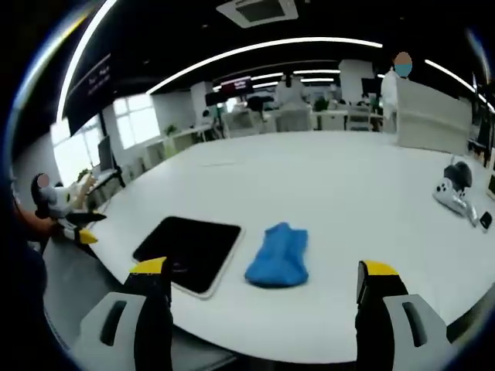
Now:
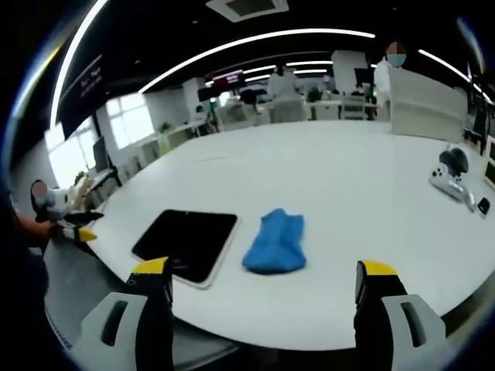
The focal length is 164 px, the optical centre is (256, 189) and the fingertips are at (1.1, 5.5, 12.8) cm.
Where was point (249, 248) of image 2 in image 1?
[252, 261]
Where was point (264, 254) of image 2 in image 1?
[267, 268]
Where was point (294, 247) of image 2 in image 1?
[297, 262]
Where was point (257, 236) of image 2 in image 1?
[261, 249]
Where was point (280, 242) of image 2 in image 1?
[284, 256]
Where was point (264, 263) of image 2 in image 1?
[267, 277]
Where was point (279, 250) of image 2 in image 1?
[283, 263]
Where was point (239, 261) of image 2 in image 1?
[241, 274]
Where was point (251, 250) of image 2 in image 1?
[254, 262]
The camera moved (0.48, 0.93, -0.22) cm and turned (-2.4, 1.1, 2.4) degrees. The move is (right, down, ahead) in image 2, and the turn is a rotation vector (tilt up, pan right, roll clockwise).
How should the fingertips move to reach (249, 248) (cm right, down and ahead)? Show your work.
In image 1: (252, 261)
Lens distortion: small
Without the rotation = (252, 261) rotated by (2.4, -1.1, -2.4) degrees = (252, 253)
Disparity in y = 253 - 248 = 5 px, too small to triangulate
Estimated depth ~ 25.3 cm
Right of the camera ~ -1.2 cm
Down from the camera ~ 9.6 cm
From the fingertips = (right, down, depth) - fingertips = (-1.2, 9.6, 25.3) - (1.1, 5.5, 12.8) = (-2.3, 4.1, 12.5) cm
If I closed now, would that point be between the fingertips? no
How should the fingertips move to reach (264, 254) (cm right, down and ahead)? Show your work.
In image 1: (267, 268)
Lens distortion: small
Without the rotation = (267, 268) rotated by (2.4, -1.1, -2.4) degrees = (267, 259)
Disparity in y = 259 - 254 = 5 px, too small to triangulate
Estimated depth ~ 20.9 cm
Right of the camera ~ 1.0 cm
Down from the camera ~ 8.9 cm
From the fingertips = (right, down, depth) - fingertips = (1.0, 8.9, 20.9) - (1.1, 5.5, 12.8) = (-0.1, 3.4, 8.1) cm
If I closed now, would that point be between the fingertips? no
